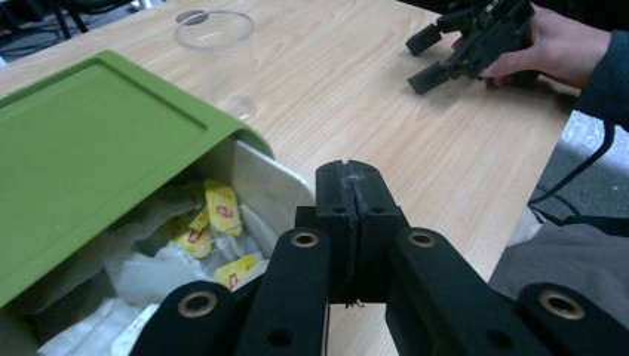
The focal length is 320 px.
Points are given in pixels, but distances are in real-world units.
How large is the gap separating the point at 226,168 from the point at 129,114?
0.187ft

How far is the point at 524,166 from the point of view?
1.012 ft

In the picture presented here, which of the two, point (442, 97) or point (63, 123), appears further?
point (442, 97)

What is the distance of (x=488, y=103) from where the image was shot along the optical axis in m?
0.367

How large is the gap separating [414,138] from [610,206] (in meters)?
1.135

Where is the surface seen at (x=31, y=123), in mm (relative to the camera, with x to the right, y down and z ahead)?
(-146, -28, 165)

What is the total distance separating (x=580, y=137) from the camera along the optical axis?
1.233m

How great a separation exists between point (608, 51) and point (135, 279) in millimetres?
428

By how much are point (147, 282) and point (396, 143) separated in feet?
0.825

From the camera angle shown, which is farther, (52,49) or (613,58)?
(52,49)

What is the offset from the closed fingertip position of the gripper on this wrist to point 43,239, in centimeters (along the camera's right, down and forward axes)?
(-11.3, 1.6, 0.9)

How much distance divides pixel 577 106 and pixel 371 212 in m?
0.368

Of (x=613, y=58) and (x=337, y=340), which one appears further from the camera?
(x=613, y=58)

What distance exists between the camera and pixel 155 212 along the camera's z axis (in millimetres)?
177

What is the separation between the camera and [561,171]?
114.1 centimetres

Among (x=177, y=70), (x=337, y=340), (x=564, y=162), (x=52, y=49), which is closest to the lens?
(x=337, y=340)

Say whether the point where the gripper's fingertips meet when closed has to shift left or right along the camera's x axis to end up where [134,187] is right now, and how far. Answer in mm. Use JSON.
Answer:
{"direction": "left", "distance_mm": 84}

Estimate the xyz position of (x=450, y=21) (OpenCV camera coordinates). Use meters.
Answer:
(0.160, -0.186, 0.379)

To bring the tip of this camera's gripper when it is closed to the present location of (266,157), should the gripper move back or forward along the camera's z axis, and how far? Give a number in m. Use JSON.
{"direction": "forward", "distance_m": 0.044}

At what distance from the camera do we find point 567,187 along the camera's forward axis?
110.8cm

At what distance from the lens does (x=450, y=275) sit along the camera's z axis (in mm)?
62

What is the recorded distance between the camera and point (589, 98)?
32.0 cm

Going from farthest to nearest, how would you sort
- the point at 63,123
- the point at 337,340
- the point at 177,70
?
the point at 177,70 → the point at 337,340 → the point at 63,123

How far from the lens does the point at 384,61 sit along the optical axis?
1.379 ft

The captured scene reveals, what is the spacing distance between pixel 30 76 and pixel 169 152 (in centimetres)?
41.4

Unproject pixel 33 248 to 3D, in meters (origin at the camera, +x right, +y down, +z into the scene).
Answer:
(-0.105, 0.026, 0.120)

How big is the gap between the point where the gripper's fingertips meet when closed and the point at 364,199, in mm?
24
